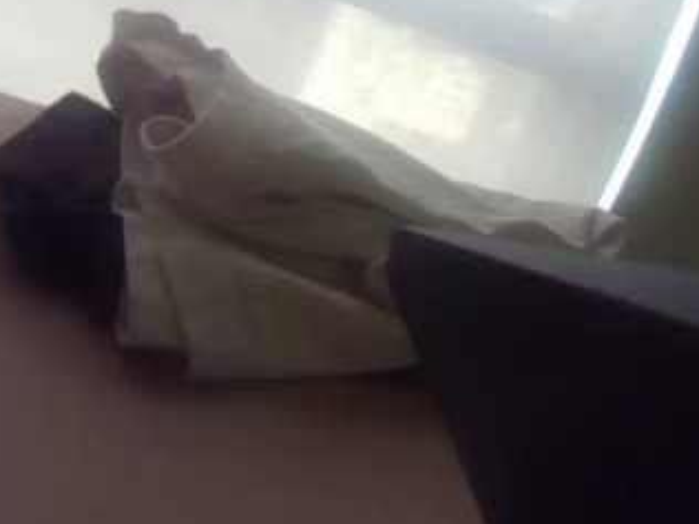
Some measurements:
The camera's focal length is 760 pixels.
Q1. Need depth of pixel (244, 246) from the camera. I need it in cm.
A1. The depth is 36.1 centimeters.

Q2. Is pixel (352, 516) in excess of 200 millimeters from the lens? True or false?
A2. True.

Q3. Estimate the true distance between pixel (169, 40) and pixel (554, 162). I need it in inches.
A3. I'd say 20.6 inches.

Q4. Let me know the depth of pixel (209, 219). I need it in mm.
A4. Somewhere near 359 millimeters.

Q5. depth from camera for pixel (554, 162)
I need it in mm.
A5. Close to 815 millimeters.

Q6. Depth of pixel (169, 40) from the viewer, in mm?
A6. About 406 millimeters from the camera.

